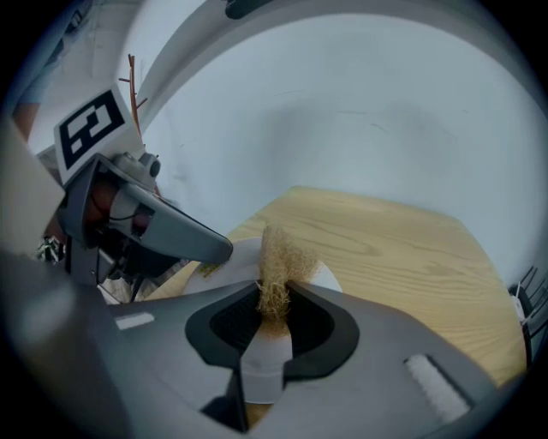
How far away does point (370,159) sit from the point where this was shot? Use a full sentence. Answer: The distance from the camera to point (370,159) is 11.4 inches.
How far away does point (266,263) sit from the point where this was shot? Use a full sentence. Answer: The distance from the camera to point (266,263) is 4.1 inches.
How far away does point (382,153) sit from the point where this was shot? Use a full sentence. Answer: The distance from the camera to point (382,153) is 10.5 inches.
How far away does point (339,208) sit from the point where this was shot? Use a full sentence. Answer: The distance from the camera to point (339,208) is 11.3 inches.
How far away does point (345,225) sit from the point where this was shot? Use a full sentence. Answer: The distance from the camera to point (345,225) is 9.1 inches.
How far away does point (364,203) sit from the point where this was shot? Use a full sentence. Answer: The distance from the camera to point (364,203) is 11.7 inches.
